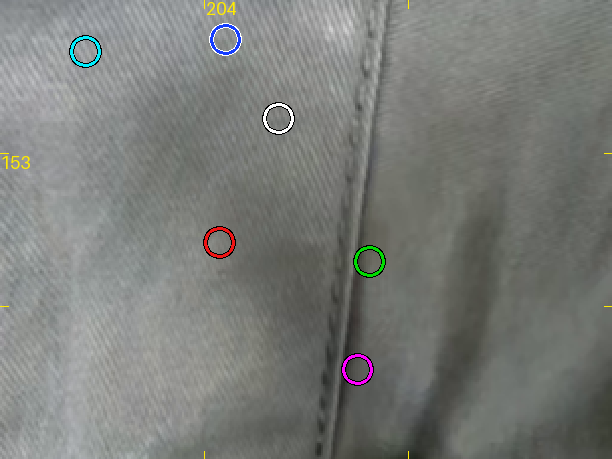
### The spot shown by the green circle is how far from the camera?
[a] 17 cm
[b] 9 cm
b

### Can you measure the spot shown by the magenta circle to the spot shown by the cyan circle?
5 cm

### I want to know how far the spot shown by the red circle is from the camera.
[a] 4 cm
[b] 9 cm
b

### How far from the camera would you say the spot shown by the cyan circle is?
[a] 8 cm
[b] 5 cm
a

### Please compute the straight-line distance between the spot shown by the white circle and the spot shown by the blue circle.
1 cm

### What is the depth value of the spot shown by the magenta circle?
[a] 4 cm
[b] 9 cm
b

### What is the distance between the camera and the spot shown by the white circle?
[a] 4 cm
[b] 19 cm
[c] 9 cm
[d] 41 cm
c

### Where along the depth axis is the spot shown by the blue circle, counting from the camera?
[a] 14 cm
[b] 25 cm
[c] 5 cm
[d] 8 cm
d

